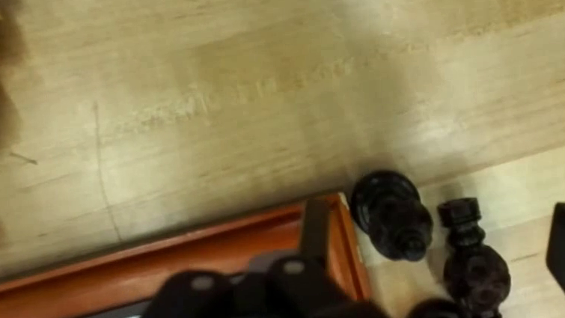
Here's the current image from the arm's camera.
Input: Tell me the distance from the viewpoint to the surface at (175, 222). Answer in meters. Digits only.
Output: 0.23
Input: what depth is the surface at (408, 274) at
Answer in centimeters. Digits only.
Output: 22
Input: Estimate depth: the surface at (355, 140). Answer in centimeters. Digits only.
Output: 22
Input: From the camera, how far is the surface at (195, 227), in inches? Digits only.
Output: 9
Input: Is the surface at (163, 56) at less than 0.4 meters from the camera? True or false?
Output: True.
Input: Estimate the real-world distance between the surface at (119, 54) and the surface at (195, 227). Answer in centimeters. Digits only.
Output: 7
